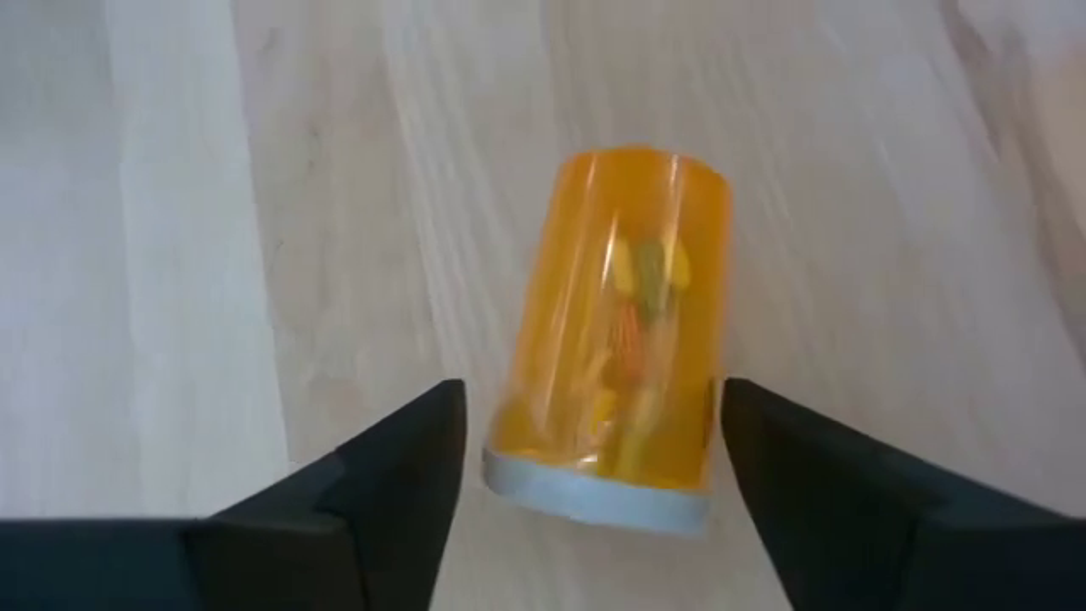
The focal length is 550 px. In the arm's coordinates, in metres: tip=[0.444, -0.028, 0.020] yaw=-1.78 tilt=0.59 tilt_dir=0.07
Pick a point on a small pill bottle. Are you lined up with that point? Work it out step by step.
Small pill bottle: pixel (601, 426)
Spot straight below the gripper: (598, 406)
Offset right in the picture ≈ 0.002 m
Offset up in the picture ≈ -0.004 m
Picture right, in the arm's axes = (cos(yaw), sin(yaw)) = (cos(-1.78), sin(-1.78)) = (-0.208, -0.978)
Picture up, in the arm's axes = (-sin(yaw), cos(yaw)) = (0.978, -0.208)
Move = offset right * picture right + offset up * picture up = 0.002 * (-0.208, -0.978) + (-0.004) * (0.978, -0.208) = (-0.004, -0.001) m
Goal = tip + move = (0.444, -0.028) + (-0.004, -0.001) = (0.440, -0.029) m
Distance to move = sqrt((-0.004)^2 + (-0.001)^2) = 0.004 m
Lined up (within 0.02 m)? 0.004 < 0.02, so yes
